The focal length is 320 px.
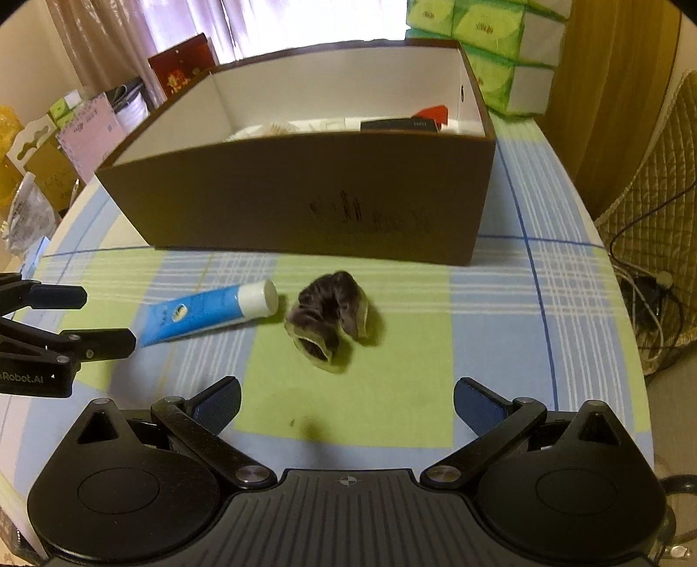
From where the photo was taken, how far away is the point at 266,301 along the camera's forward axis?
0.770 feet

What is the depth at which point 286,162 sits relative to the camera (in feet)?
0.639

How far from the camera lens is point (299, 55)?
1.054 ft

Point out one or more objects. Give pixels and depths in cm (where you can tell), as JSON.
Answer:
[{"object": "box", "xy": [305, 196], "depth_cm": 21.9}, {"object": "dark scrunchie", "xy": [330, 318]}]

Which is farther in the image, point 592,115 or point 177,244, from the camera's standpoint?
point 592,115

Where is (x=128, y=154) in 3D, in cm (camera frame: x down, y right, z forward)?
(-15.6, -23.2, 26.1)

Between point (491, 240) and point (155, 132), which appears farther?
point (155, 132)

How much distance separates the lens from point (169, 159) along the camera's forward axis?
203 millimetres

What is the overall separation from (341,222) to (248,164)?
0.081m

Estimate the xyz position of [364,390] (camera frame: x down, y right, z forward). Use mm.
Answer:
(59, 11, 212)

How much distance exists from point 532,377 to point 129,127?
1.697m

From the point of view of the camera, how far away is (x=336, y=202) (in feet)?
0.723

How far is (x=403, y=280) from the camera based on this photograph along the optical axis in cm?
25.4

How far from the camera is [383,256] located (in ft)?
0.862

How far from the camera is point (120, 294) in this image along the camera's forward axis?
29.9 centimetres

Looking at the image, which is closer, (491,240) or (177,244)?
(491,240)

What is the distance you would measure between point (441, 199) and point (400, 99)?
25.0 cm

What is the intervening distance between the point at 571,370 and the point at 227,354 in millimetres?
261
